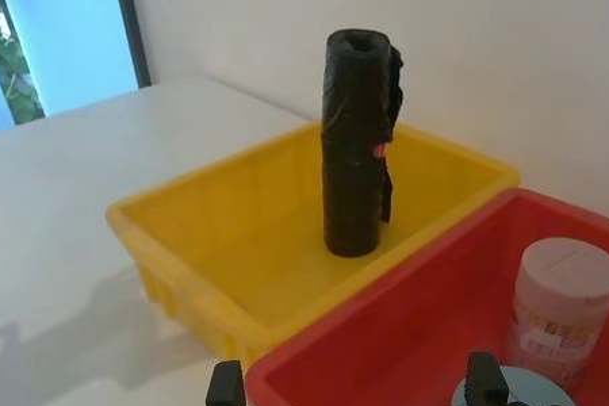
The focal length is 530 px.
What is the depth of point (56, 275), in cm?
40.5
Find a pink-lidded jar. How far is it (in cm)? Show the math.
Pixel: (567, 283)
Edges: (515, 294), (603, 324)
Span in pixels = √((603 − 515)² + (324 − 294)²) = 93 px
Actual span ≈ 4.6 cm
Distance from the camera = focal length × actual span / span in pixels = 530 × 4.6 / 93 = 26.2 cm
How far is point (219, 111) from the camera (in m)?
0.65
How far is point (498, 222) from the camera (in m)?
0.35
